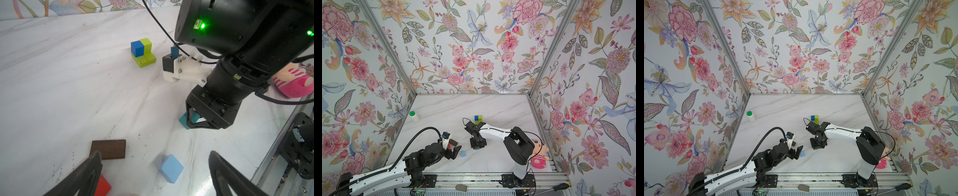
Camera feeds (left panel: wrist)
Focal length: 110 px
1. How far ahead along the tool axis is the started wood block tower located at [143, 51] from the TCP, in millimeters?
300 millimeters forward.
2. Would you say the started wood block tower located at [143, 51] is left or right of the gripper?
That's left.
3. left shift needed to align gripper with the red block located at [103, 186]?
yes
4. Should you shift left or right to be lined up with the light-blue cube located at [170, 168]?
right
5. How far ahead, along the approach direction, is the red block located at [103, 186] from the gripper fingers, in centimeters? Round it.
3 centimeters in the pointing direction.
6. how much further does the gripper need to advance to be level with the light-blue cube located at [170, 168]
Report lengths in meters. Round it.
Roughly 0.05 meters.
